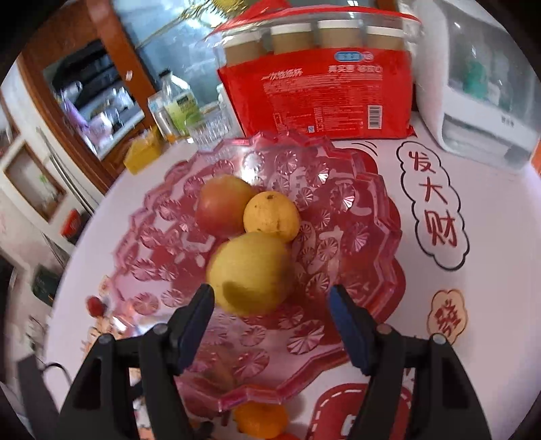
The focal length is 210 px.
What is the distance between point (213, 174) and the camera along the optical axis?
25.3 cm

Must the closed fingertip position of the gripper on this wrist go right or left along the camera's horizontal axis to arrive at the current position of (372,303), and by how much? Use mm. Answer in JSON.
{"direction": "right", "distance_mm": 56}

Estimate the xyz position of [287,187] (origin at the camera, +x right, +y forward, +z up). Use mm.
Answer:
(18, 232, 52)

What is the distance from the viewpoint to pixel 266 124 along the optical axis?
0.285m

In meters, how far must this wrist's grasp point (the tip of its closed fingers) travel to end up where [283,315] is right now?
0.060

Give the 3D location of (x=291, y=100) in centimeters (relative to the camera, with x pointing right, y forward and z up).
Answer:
(2.8, 24.3, 18.4)

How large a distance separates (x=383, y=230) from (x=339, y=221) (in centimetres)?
5.5

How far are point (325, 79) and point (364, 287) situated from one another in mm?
253

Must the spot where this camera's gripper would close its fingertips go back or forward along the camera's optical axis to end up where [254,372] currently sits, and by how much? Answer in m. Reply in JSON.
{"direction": "back", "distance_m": 0.023}

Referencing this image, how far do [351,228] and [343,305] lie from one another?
0.087 meters

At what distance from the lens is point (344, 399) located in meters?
0.120

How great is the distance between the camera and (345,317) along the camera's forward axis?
8.5cm

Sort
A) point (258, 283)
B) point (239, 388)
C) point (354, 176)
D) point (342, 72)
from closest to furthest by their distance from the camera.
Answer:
point (239, 388) < point (258, 283) < point (354, 176) < point (342, 72)

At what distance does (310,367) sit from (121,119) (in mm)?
1672

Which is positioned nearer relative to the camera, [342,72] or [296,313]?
[296,313]

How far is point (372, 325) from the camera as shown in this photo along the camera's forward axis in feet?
0.240

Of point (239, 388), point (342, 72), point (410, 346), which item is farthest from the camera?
point (342, 72)

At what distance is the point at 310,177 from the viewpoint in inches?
8.34

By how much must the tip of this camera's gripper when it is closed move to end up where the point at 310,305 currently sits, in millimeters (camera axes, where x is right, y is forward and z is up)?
(34, 44, -28)

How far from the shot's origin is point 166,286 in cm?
19.5

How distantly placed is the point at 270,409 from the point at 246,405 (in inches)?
0.70

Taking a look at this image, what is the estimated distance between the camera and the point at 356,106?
0.766 ft

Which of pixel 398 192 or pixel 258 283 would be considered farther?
pixel 398 192

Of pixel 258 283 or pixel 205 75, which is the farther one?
pixel 205 75

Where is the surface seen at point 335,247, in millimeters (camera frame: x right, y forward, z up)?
(55, 171, -12)

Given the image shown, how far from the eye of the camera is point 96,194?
3.482 ft

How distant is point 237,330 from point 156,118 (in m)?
0.538
